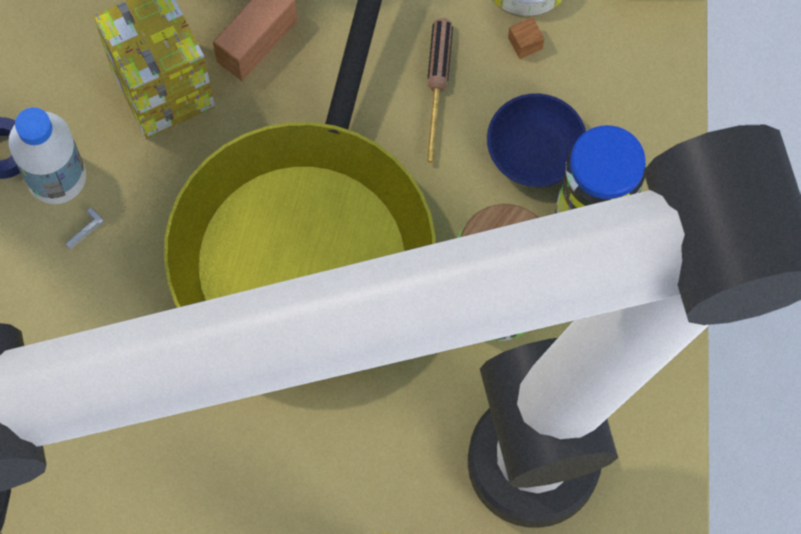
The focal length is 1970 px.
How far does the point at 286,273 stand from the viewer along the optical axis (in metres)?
1.768

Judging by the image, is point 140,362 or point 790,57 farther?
point 790,57

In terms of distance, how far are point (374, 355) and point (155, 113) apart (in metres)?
0.617

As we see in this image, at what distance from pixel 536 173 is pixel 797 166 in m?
1.088

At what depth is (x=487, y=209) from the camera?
1.646 m

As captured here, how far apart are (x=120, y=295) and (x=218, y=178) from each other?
0.137 m

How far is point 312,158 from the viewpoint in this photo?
5.887 ft

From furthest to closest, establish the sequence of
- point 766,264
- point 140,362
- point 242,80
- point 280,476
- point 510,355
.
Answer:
point 242,80
point 280,476
point 510,355
point 140,362
point 766,264

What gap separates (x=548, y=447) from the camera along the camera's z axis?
1.497 metres

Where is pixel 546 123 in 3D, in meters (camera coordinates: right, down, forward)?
(0.134, -0.132, 1.814)

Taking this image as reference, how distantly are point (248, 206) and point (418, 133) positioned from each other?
0.172 metres

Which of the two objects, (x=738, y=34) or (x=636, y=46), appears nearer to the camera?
(x=636, y=46)

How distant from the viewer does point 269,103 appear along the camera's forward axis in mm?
1825

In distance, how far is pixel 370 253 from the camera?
1.775 metres

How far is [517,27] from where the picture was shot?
1.824 m

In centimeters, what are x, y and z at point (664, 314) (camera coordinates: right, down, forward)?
(16.9, 3.1, 125.6)

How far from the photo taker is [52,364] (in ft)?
4.159
